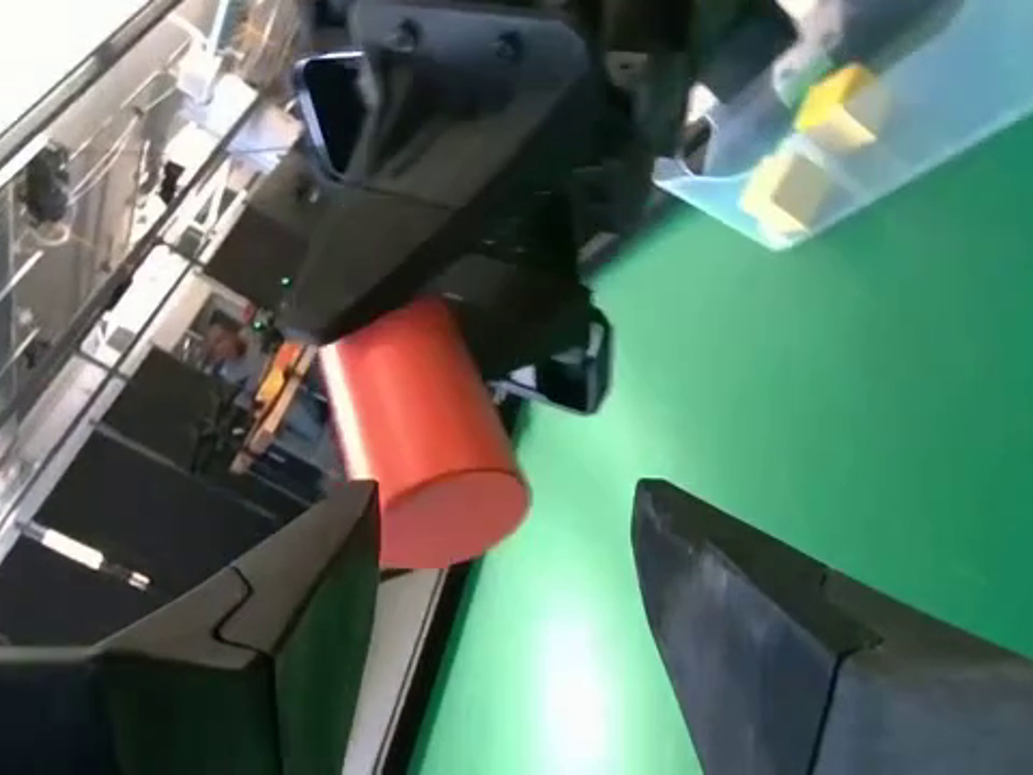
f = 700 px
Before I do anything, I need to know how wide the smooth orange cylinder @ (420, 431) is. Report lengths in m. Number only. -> 0.030
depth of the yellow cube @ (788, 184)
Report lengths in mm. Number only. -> 349
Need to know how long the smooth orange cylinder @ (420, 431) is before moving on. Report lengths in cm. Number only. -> 4.9
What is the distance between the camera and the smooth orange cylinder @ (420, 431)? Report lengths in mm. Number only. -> 124
